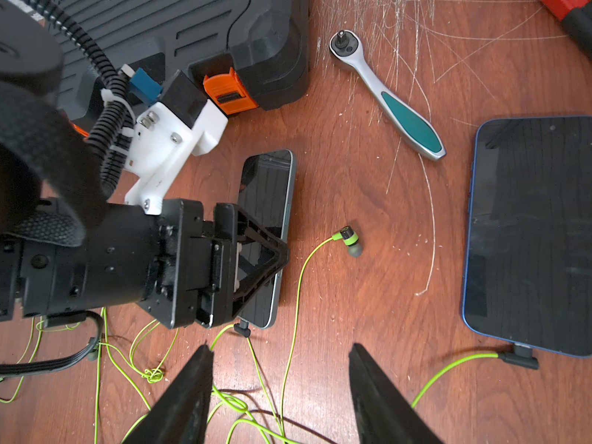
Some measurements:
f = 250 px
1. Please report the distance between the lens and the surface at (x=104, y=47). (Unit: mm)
252mm.
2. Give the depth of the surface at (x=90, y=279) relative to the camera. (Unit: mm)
119mm.
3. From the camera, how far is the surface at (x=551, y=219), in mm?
177mm.
